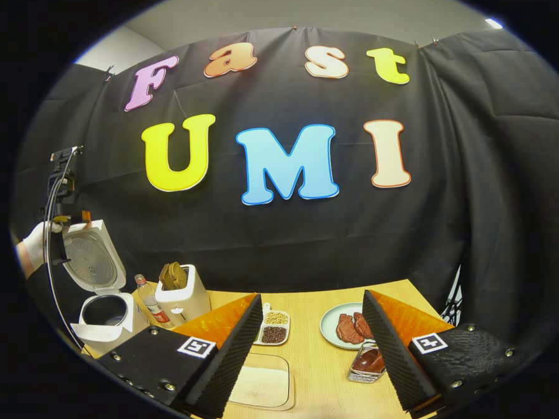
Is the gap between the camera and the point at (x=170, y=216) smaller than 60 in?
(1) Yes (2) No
1
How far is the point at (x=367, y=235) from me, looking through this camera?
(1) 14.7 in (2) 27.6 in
2
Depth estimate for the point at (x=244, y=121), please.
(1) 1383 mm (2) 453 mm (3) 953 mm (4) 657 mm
4
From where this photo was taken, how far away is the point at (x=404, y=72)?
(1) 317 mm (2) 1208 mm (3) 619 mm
3
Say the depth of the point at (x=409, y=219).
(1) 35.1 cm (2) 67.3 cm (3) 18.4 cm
2
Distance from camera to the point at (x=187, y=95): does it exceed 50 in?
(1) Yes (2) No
2
